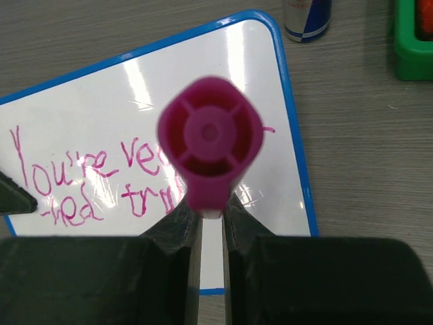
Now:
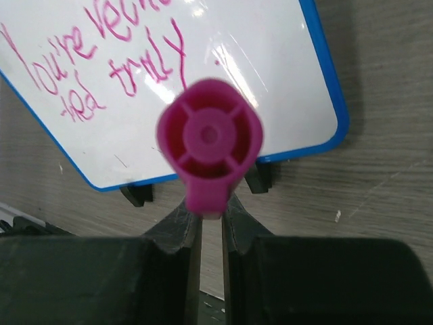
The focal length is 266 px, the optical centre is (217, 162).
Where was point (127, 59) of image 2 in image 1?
[146, 188]
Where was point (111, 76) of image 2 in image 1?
[122, 196]
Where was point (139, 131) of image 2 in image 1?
hidden
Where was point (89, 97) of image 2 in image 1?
[87, 206]
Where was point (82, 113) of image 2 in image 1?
[70, 218]
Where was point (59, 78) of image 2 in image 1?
[58, 184]
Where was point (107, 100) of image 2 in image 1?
[107, 214]
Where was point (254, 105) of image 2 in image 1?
hidden
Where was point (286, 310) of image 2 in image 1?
on the gripper
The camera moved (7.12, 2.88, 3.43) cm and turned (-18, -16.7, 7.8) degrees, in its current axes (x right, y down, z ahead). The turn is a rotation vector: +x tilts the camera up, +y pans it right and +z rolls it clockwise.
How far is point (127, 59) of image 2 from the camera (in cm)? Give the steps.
In image 1: (146, 188)
Lens distortion: small
Without the rotation = (146, 188) rotated by (18, 16.7, -7.8) degrees = (223, 108)
Parallax in x = 223 - 127 = 96 px
Pixels from centre = 223 - 217 = 6 px
Depth = (focal length * move right - pixels from centre * move ahead) / parallax = (266 * 7.12 - 6 * 3.43) / 96 = (1893.92 - 20.58) / 96 = 1873.34 / 96 = 19.5 cm
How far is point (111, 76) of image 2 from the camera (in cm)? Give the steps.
In image 1: (122, 196)
Lens distortion: small
Without the rotation = (122, 196) rotated by (18, 16.7, -7.8) degrees = (203, 119)
Parallax in x = 203 - 111 = 92 px
Pixels from centre = 203 - 217 = -14 px
Depth = (focal length * move right - pixels from centre * move ahead) / parallax = (266 * 7.12 - (-14) * 3.43) / 92 = (1893.92 - (-48.02)) / 92 = 1941.94 / 92 = 21.1 cm
